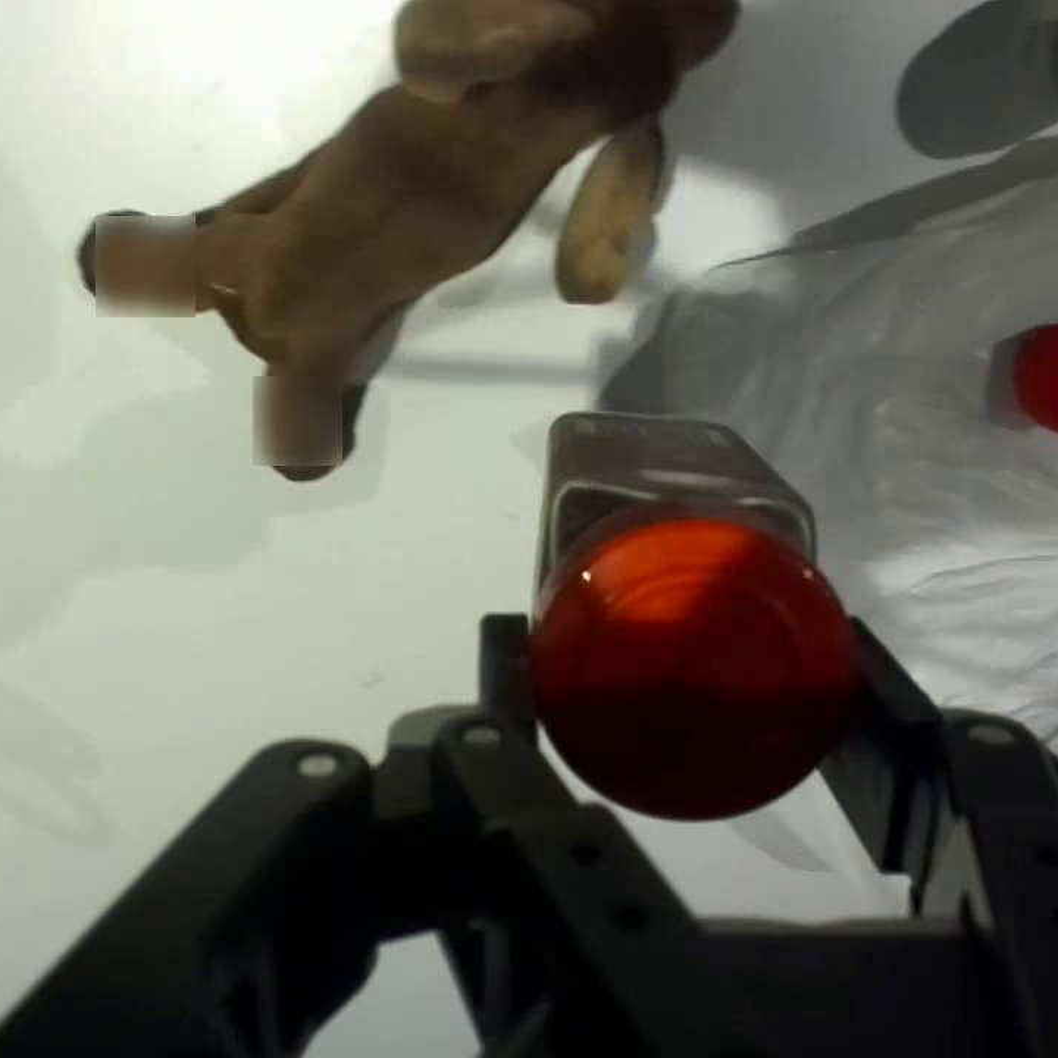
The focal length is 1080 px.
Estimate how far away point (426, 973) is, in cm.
54.5
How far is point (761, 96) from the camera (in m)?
0.367
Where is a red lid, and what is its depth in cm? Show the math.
Position in the image: (691, 634)
Endpoints: (534, 681), (855, 655)
Span in the image = √((855 − 534)² + (681 − 655)²) = 322 px
Real span ≈ 4.4 cm
Distance from the camera = focal length × real span ÷ span in the image = 1080 × 4.4 ÷ 322 = 14.8 cm
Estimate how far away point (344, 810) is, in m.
0.112
